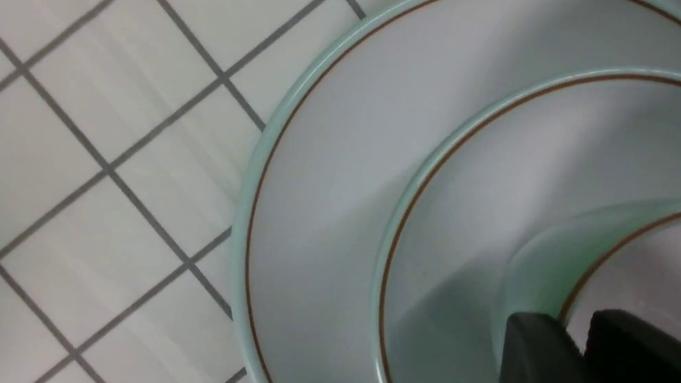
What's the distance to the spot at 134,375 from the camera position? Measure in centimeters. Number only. 20.0
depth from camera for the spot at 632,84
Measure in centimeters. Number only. 18.7
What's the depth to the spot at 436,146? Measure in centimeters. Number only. 19.0
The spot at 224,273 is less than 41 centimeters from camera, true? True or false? True
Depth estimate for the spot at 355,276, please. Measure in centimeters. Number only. 19.2
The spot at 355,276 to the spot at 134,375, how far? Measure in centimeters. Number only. 7.9
